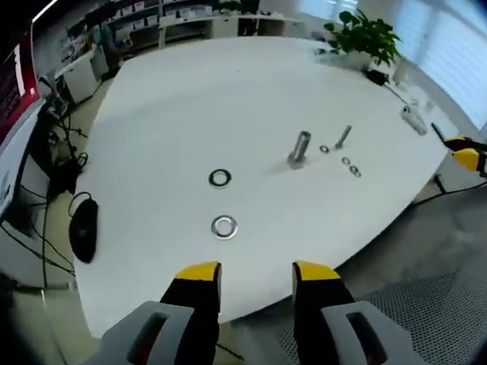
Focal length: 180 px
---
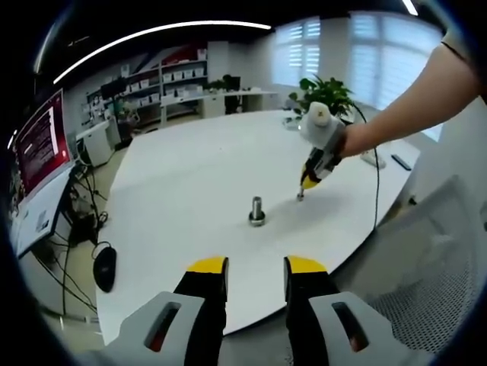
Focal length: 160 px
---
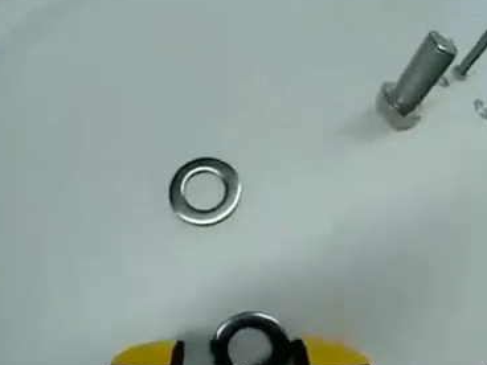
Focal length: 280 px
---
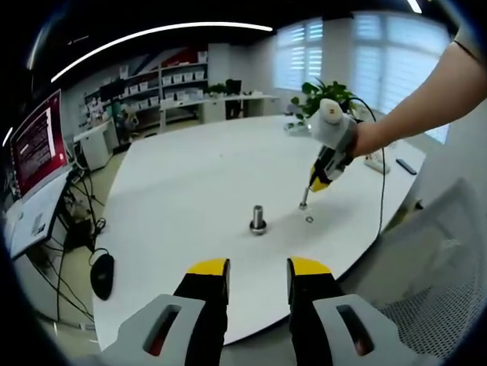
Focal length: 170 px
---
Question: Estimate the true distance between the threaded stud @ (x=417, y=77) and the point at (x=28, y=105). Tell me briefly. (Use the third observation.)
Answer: They're about 27.2 centimetres apart.

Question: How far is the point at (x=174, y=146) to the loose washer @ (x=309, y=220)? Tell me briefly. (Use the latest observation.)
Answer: Somewhere around 72.1 centimetres.

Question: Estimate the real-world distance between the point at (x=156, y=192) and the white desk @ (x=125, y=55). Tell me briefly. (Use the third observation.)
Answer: Just about 12.2 centimetres.

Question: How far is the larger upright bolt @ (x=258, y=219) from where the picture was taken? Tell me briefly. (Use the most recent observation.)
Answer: 32.7 centimetres, roughly.

